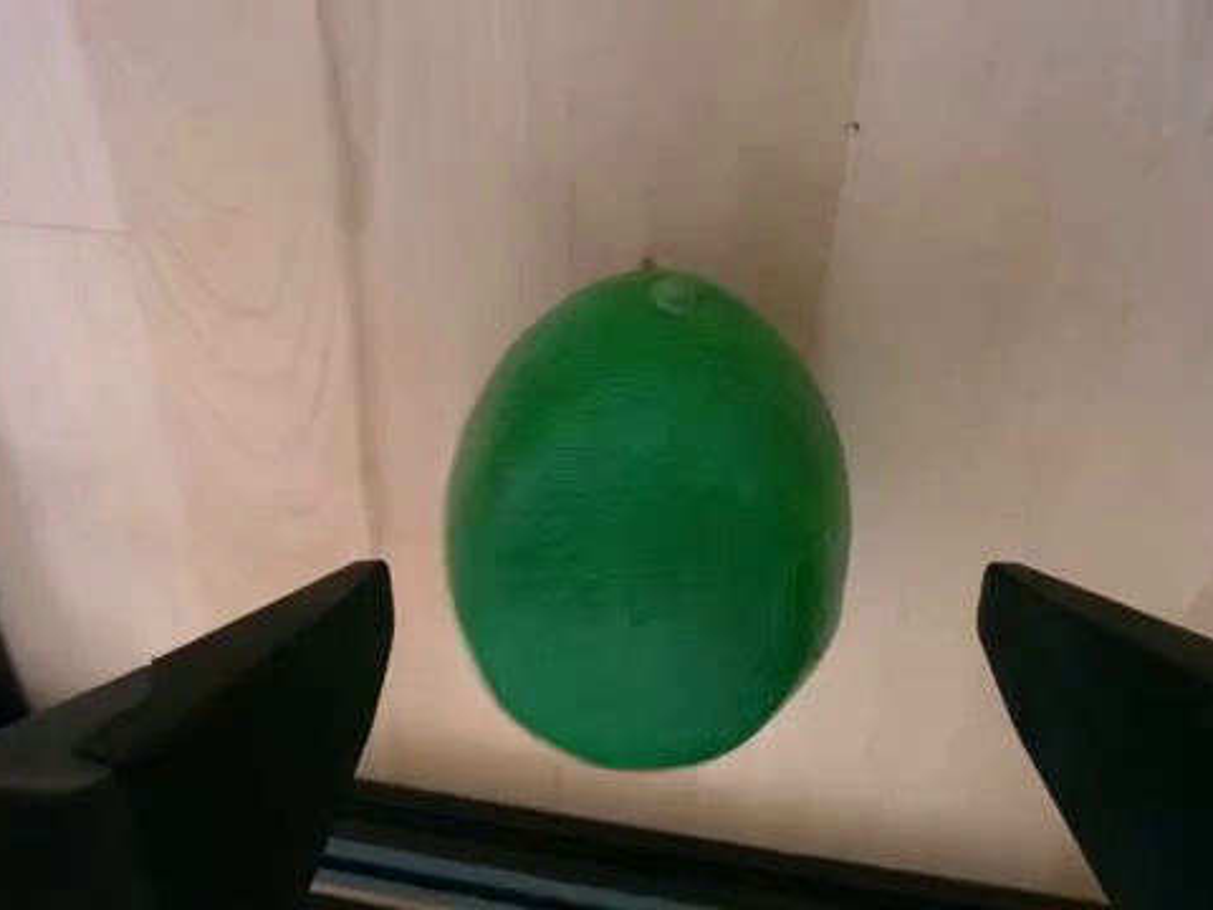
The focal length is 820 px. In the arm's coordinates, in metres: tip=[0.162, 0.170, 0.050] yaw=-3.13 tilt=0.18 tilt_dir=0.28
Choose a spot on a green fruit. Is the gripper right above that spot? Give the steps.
Green fruit: pixel (648, 484)
Spot straight below the gripper: (699, 601)
Offset right in the picture: about -0.007 m
Offset up in the picture: about 0.016 m
Picture right, in the arm's axes = (cos(yaw), sin(yaw)) = (cos(-3.13), sin(-3.13)) = (-1.000, -0.012)
Picture up, in the arm's axes = (-sin(yaw), cos(yaw)) = (0.012, -1.000)
Move = offset right * picture right + offset up * picture up = -0.007 * (-1.000, -0.012) + 0.016 * (0.012, -1.000) = (0.007, -0.016) m
New position = tip + move = (0.162, 0.170) + (0.007, -0.016) = (0.169, 0.154) m
Distance to move = sqrt(0.007^2 + (-0.016)^2) = 0.017 m
Lined up (within 0.02 m)? 0.017 < 0.02, so yes
